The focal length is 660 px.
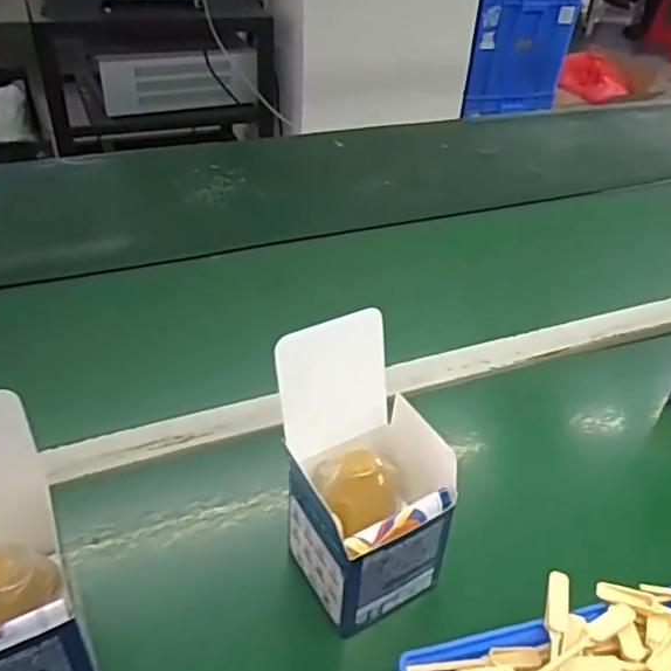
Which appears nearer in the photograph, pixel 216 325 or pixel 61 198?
pixel 216 325

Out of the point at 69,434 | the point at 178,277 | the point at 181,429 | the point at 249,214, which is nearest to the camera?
the point at 181,429

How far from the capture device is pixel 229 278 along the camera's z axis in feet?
2.705

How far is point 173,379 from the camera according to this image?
784 millimetres

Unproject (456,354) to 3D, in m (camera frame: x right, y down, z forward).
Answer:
(0.124, 0.020, 0.670)

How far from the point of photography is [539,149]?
1.118m

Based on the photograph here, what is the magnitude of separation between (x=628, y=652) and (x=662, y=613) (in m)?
0.038

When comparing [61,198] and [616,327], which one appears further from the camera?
[61,198]

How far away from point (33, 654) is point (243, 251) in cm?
55.3

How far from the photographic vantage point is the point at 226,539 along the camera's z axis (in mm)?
540

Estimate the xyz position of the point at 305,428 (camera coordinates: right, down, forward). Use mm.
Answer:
(-19, 61, 437)

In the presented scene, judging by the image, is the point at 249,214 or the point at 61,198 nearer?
the point at 249,214

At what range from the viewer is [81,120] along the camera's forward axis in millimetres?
2161

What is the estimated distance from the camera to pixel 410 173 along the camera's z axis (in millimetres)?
1010

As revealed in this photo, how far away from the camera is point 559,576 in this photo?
418 millimetres

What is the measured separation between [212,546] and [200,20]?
1858mm

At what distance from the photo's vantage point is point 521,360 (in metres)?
0.679

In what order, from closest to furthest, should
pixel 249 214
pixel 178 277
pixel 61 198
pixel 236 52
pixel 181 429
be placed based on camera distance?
pixel 181 429, pixel 178 277, pixel 249 214, pixel 61 198, pixel 236 52

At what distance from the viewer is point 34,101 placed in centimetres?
247.3

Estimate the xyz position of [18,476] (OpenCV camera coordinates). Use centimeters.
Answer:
(-18.0, 8.0, 38.7)

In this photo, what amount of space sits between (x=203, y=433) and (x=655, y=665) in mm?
384

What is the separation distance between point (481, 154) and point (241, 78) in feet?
4.352

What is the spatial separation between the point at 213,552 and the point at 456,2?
7.310ft
